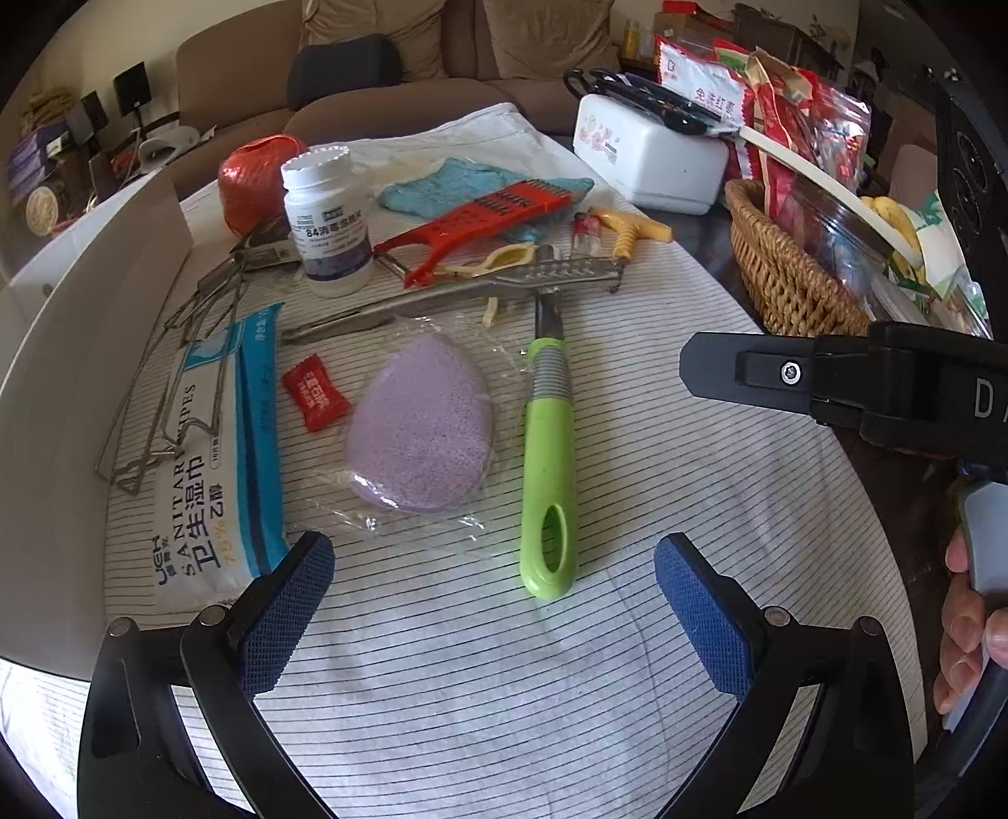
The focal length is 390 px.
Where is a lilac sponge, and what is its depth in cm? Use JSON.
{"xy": [419, 429], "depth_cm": 16.1}
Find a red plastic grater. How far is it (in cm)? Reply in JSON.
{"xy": [486, 224], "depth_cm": 24.3}
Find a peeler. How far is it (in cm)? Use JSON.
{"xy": [550, 467], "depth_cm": 15.5}
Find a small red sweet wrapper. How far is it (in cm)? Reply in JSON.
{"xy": [315, 391], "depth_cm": 18.2}
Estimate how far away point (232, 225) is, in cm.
26.9
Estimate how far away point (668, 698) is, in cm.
11.2
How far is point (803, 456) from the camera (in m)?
0.175
